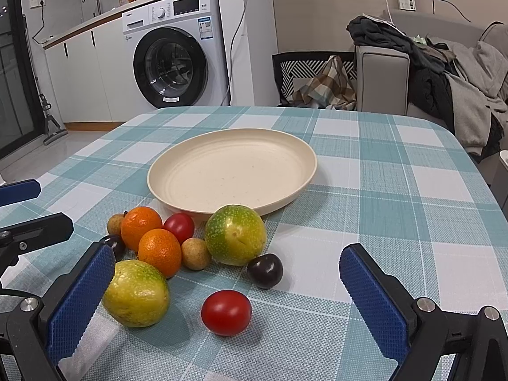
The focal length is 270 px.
the depth move for the teal checked cloth at (x=395, y=185) to reach the washing machine at (x=173, y=37), relative to the camera, is farther
In this photo, the way the teal checked cloth at (x=395, y=185) must go, left or right, to reach the green fruit at (x=235, y=233) is left.
Pushing the teal checked cloth at (x=395, y=185) to the green fruit at (x=235, y=233) moves it, in depth from the camera, closer
In order to be centred horizontally, the washing machine at (x=173, y=37) would have to be shifted to the right.
direction to move the cream plate at (x=259, y=169) to reach the teal checked cloth at (x=395, y=185), left or right: right
the depth move for the cream plate at (x=259, y=169) to reach the green fruit at (x=235, y=233), relative to the camera, is closer
Considering only the image's vertical axis, the way the cream plate at (x=259, y=169) lies from the washing machine at (x=173, y=37) is down.
